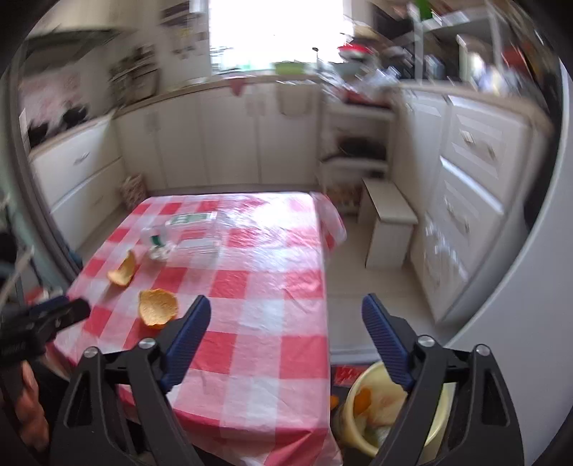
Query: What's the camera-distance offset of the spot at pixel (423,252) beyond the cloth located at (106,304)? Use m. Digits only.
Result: 0.449
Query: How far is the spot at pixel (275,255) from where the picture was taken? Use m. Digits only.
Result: 0.370
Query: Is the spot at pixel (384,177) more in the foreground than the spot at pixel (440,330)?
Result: Nope
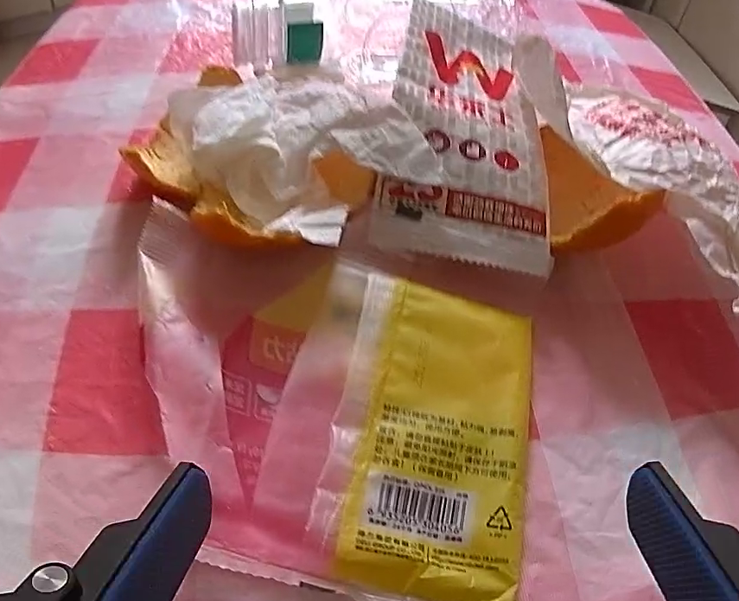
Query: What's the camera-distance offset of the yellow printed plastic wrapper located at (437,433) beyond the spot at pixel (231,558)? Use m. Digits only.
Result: 0.025
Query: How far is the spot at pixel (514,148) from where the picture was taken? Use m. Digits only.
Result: 0.204
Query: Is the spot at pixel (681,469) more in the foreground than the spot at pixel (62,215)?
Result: Yep
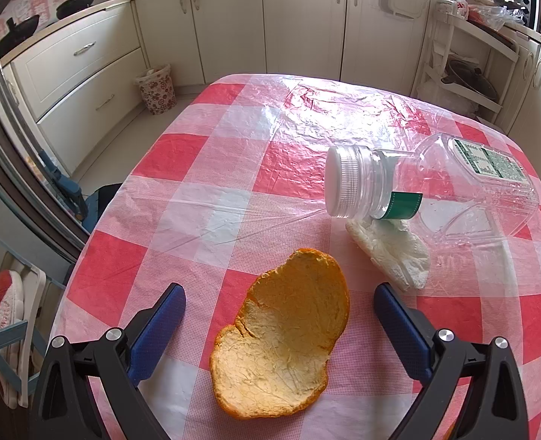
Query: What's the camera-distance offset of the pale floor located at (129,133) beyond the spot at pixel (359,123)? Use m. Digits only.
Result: 0.824
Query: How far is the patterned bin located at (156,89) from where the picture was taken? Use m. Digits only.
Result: 0.991
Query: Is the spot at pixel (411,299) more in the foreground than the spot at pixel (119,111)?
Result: Yep
